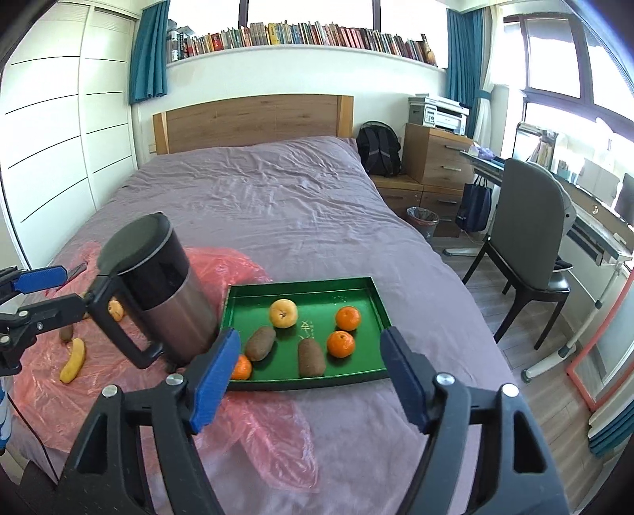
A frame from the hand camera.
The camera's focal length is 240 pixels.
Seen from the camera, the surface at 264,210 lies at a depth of 866mm.
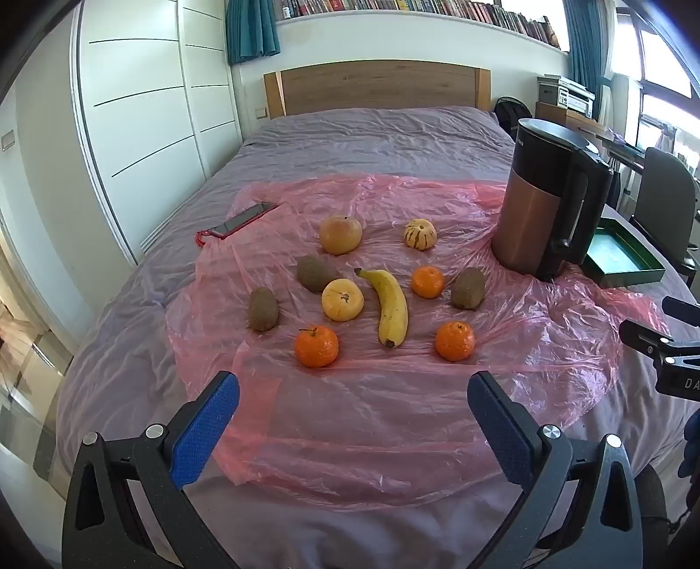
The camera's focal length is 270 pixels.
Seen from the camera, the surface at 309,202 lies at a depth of 554mm.
